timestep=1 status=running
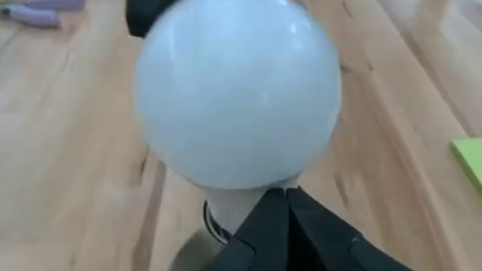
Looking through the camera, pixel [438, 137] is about 0.279 m away.
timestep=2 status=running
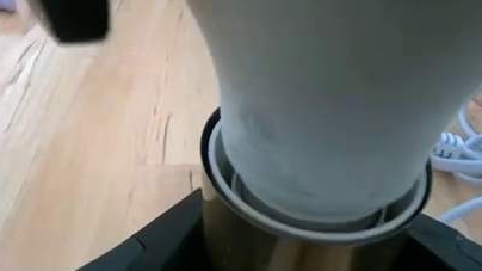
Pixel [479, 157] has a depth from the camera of 0.167 m.
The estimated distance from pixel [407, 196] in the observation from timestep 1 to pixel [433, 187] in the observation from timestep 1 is 0.020 m.
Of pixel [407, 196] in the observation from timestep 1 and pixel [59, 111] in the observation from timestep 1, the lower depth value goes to pixel [407, 196] in the observation from timestep 1.
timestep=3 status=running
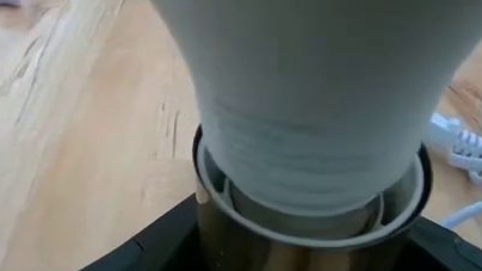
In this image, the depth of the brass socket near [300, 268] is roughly 0.069 m.
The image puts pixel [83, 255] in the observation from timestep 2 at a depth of 0.139 m.
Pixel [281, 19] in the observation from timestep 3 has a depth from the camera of 0.045 m.
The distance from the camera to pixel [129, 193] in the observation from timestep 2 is 0.162 m.
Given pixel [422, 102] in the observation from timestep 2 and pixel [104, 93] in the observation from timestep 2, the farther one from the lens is pixel [104, 93] in the observation from timestep 2.
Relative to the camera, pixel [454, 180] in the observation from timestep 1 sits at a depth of 0.248 m.
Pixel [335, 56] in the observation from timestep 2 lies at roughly 0.046 m from the camera.
